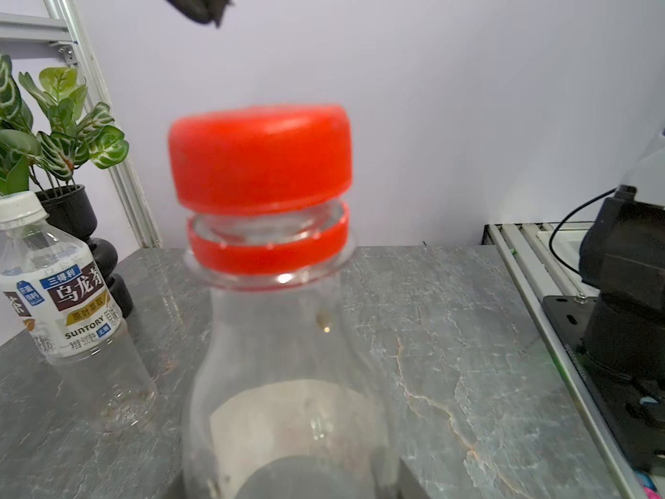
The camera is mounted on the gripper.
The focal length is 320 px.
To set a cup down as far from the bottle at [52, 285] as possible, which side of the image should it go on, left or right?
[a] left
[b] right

[b] right

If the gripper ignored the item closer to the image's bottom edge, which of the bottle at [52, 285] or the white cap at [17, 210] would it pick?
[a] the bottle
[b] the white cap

[b] the white cap

